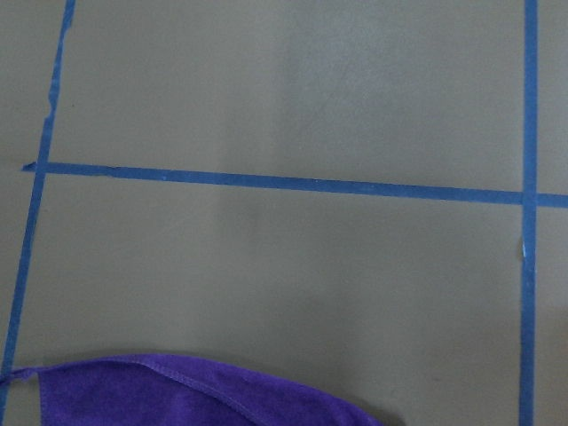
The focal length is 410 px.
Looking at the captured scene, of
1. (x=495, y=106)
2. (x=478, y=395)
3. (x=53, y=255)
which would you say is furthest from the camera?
(x=53, y=255)

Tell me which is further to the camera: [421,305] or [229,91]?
[229,91]

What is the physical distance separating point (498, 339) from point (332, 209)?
154 millimetres

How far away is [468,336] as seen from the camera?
302mm

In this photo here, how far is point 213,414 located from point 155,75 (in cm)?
28.1

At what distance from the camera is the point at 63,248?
1.128 feet

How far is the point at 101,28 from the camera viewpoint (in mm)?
366

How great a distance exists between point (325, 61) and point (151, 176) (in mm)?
173

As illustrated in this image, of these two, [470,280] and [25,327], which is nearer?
[470,280]

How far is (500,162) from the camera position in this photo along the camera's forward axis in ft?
1.033

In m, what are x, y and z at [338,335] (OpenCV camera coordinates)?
(0.041, 0.094, 0.312)

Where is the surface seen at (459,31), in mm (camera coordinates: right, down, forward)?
(141, -146, 331)

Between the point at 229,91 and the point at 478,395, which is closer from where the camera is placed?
the point at 478,395

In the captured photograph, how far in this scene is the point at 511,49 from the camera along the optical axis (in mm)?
325

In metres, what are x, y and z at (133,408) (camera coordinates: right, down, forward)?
(-0.117, 0.153, 0.317)

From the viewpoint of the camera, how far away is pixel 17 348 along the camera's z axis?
1.105 ft

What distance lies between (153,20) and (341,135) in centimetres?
19.6

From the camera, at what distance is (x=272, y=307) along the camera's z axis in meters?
0.320

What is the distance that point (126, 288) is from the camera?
33.4 centimetres

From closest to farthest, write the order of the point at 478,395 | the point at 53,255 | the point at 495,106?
1. the point at 478,395
2. the point at 495,106
3. the point at 53,255

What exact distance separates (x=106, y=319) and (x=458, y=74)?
0.345 meters

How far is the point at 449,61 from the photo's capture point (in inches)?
12.96

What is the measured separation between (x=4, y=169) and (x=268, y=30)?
0.852 feet
